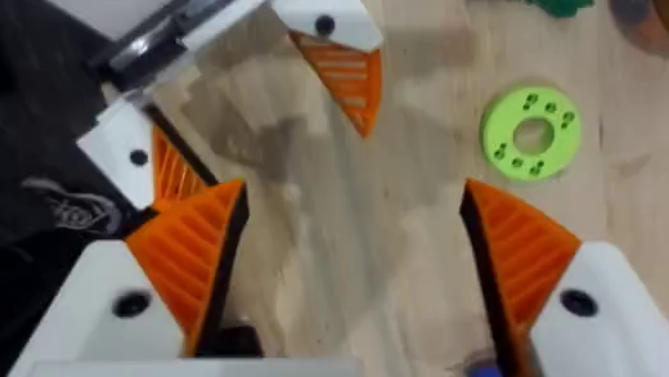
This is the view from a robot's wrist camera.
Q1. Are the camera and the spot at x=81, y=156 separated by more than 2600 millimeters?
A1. no

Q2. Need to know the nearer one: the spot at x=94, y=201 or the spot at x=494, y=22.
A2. the spot at x=494, y=22

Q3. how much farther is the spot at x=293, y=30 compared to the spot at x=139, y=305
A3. roughly 128 millimeters

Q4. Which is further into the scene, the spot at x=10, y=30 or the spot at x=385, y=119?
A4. the spot at x=10, y=30

